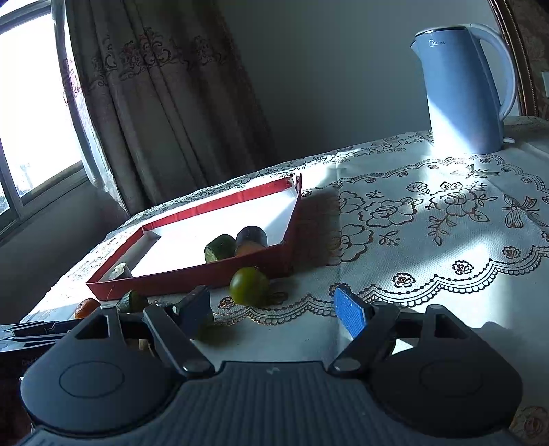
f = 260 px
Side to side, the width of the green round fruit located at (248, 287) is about 3 cm.
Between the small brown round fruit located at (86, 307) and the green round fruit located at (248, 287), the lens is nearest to the green round fruit.
